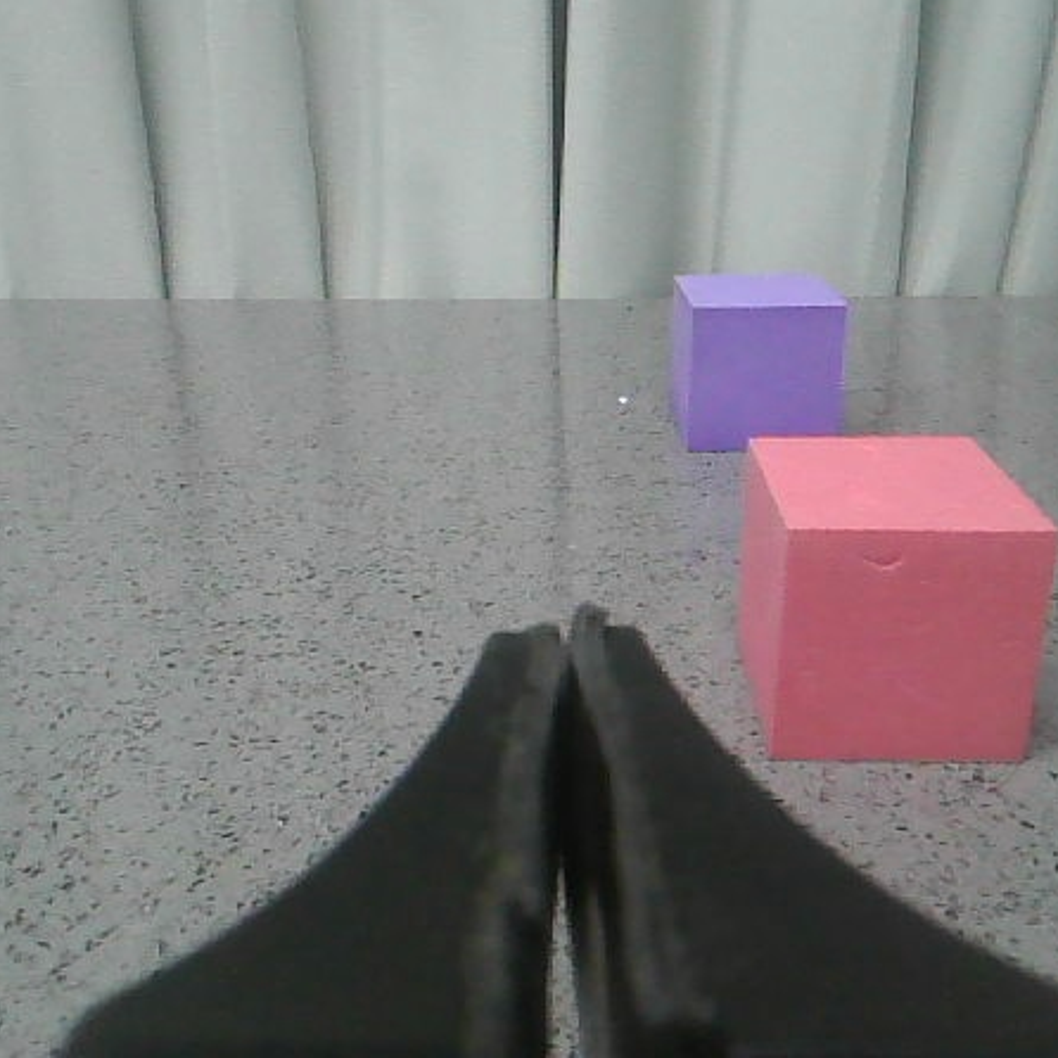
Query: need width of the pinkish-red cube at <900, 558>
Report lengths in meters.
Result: 0.076m
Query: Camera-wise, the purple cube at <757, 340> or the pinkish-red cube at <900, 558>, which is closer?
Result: the pinkish-red cube
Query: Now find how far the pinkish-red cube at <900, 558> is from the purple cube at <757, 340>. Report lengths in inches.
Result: 8.0in
